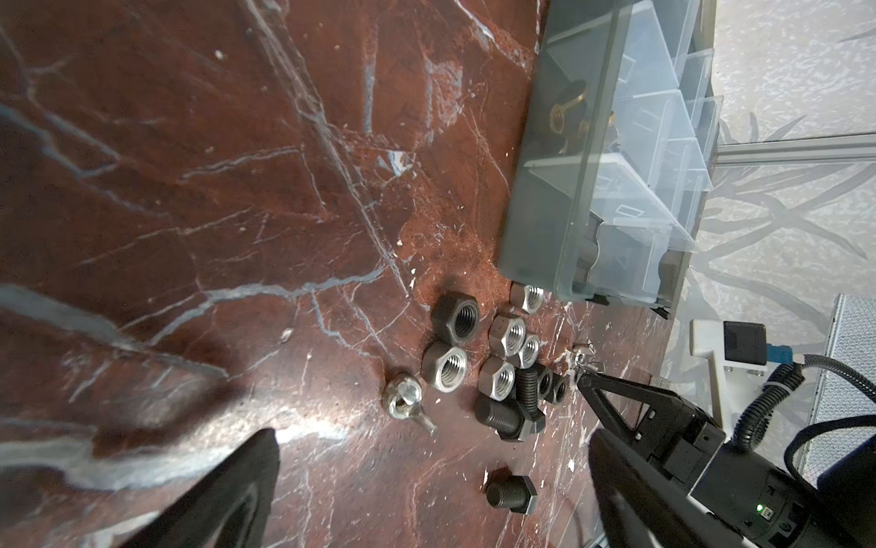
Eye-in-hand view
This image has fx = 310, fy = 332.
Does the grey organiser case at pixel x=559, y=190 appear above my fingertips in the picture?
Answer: Yes.
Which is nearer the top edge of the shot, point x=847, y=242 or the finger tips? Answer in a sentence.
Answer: Point x=847, y=242 is closer to the top edge than the finger tips.
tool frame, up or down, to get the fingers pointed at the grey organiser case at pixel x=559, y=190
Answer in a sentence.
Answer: Move the gripper up.
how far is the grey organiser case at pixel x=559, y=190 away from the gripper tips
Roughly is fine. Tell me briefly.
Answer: roughly 129mm
